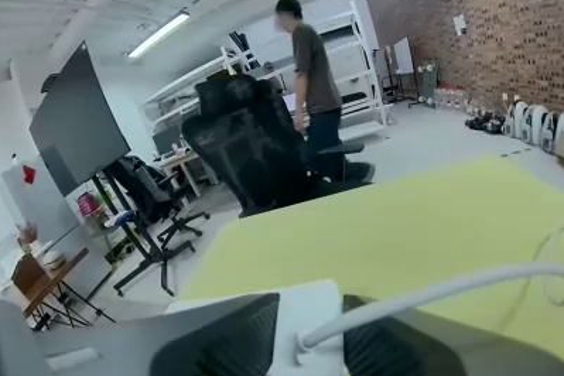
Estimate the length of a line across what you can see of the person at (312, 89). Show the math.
Real span: about 26.0 cm
Opposite edges: (295, 92), (336, 85)
Apparent span = sqrt((336 - 295)^2 + (92 - 85)^2) = 42 px
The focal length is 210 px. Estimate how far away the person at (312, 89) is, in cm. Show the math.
Distance = focal length * real span / apparent span = 210 * 26.0 / 42 = 130.0 cm
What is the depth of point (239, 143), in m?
0.890
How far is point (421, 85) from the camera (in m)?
4.038
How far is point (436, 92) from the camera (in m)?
3.570
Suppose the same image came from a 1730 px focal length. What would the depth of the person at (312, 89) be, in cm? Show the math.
Distance = focal length * real span / apparent span = 1730 * 26.0 / 42 = 1071.0 cm
